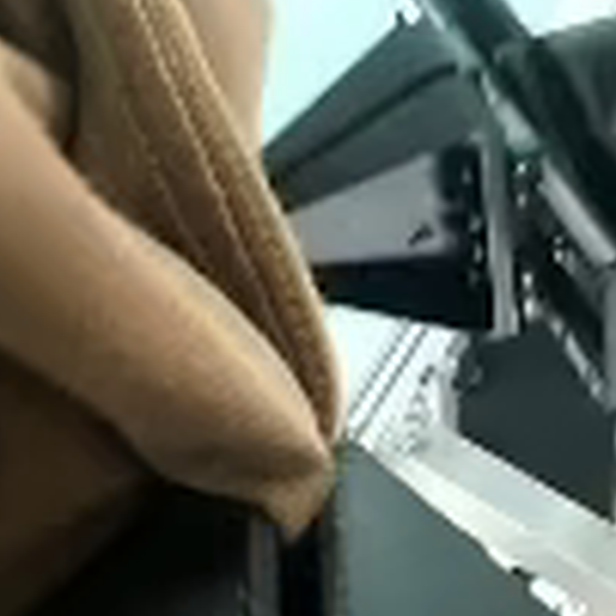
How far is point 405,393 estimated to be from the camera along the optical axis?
0.586m

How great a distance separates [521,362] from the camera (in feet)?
2.093

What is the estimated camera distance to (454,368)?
0.633 metres

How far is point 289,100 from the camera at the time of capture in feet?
1.440

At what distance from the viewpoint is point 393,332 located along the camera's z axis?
1.841 ft

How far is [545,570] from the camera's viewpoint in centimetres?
55.5

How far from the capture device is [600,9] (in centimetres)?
74.1
